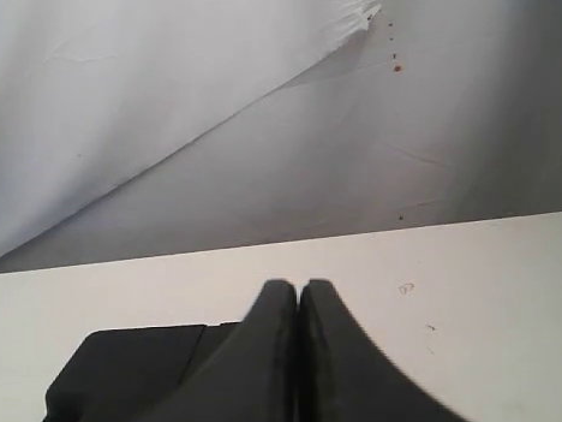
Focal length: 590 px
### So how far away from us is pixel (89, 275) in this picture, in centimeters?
about 71.4 centimetres

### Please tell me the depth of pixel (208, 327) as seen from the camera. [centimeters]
about 47.4 centimetres

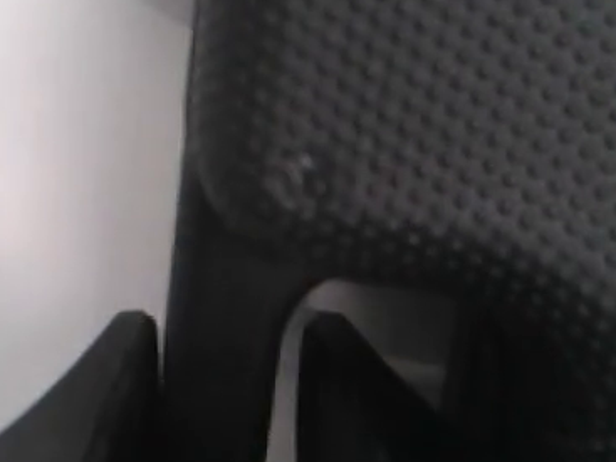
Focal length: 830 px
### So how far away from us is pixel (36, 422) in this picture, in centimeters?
about 8.2 centimetres

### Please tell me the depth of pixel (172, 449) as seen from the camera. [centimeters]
about 9.7 centimetres

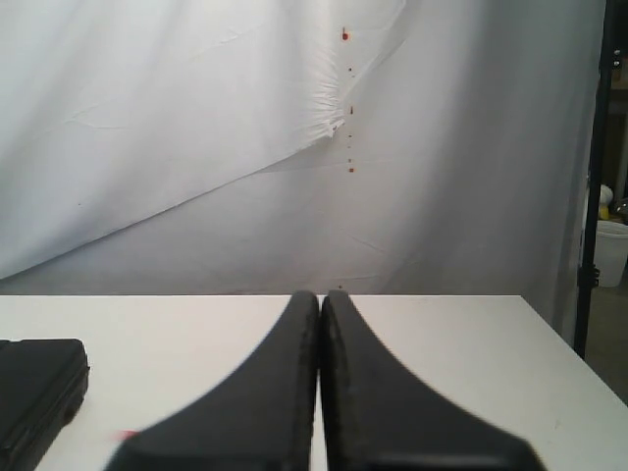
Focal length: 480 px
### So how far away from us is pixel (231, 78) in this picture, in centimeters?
about 87.1 centimetres

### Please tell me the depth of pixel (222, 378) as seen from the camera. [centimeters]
about 51.3 centimetres

